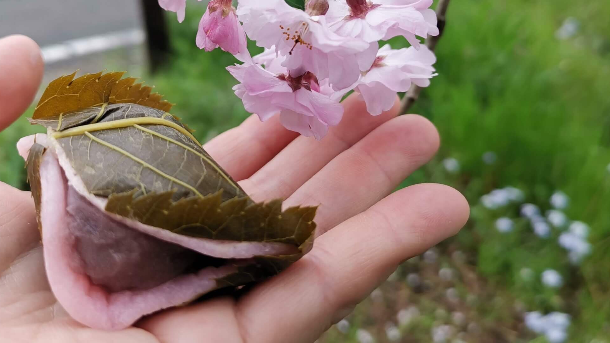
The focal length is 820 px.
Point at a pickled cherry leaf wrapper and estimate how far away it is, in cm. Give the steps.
Position in the image: (143, 206)
Edge pixels: (32, 121), (261, 279)
Apparent size = sqrt((261 - 32)^2 + (279 - 121)^2) = 278 px
Physical size ≈ 7.7 cm
Distance from the camera = focal length * physical size / apparent size = 820 * 7.7 / 278 = 22.7 cm
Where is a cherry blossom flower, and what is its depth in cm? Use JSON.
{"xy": [302, 37], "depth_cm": 20.0}
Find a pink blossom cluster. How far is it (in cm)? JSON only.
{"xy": [298, 36], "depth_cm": 20.0}
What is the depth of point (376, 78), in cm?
21.6
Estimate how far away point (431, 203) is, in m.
0.246
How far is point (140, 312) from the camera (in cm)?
22.2
